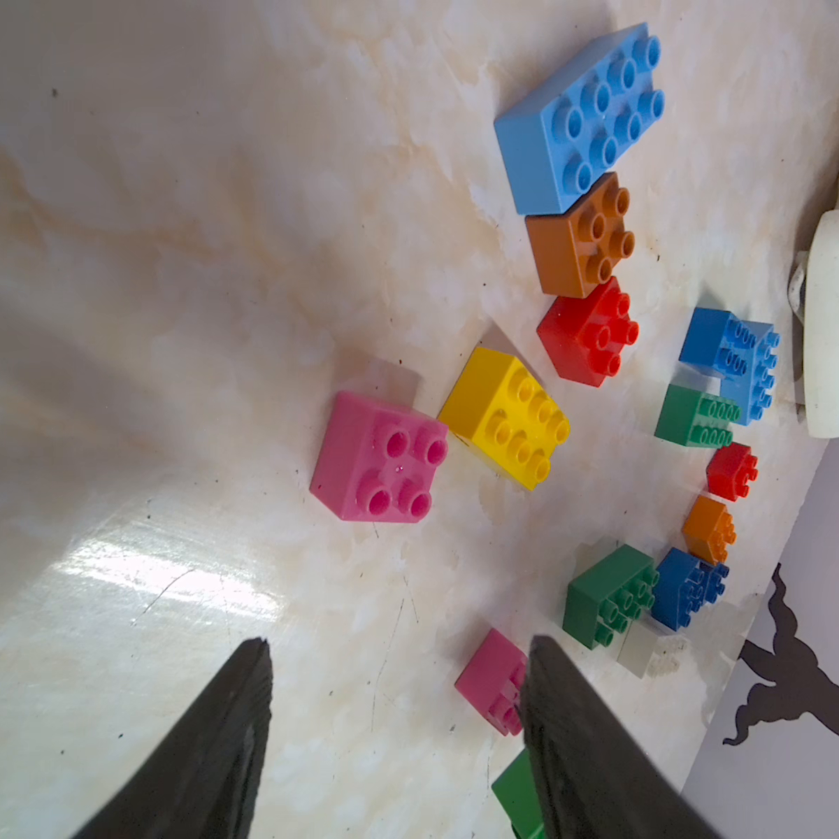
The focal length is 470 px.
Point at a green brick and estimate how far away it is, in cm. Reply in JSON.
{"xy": [608, 596], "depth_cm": 25.8}
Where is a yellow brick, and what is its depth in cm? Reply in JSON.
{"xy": [510, 424], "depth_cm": 15.8}
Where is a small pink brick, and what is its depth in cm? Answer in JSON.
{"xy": [384, 447], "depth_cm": 12.5}
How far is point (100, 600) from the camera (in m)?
0.11
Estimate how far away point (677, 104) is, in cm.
21.4
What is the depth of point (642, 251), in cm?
22.6
